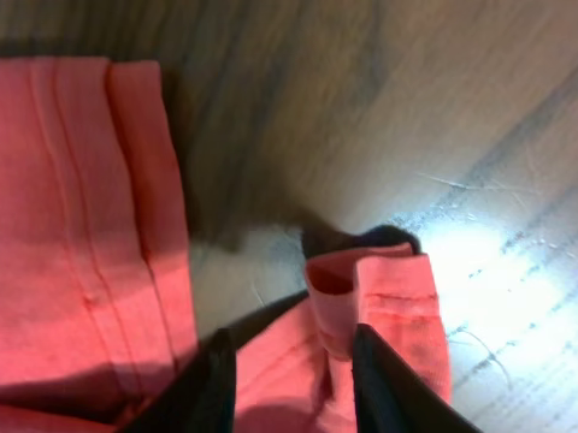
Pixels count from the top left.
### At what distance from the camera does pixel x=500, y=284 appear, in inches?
4.7 inches

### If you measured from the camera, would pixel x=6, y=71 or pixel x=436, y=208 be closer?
pixel x=6, y=71

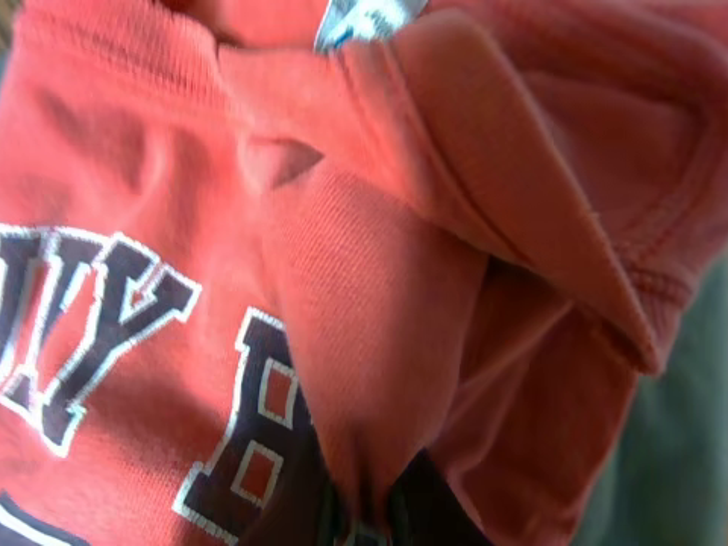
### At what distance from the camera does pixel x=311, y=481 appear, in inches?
2.7 inches

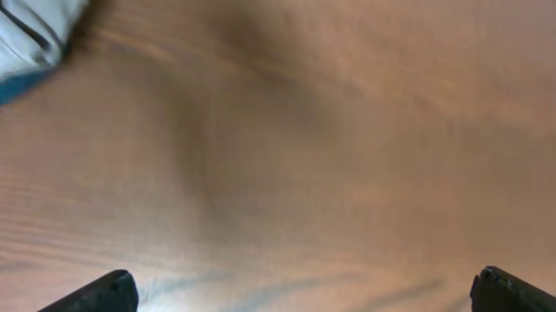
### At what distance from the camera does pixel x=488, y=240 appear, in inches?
14.6 inches

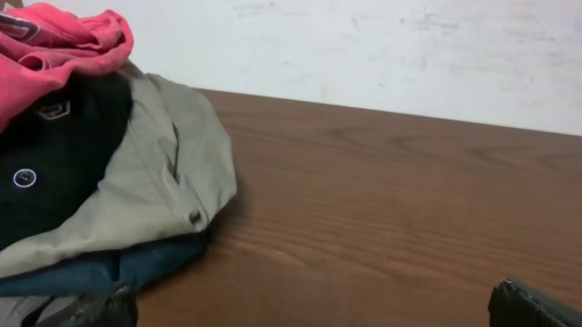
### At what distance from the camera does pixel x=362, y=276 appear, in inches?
12.5 inches

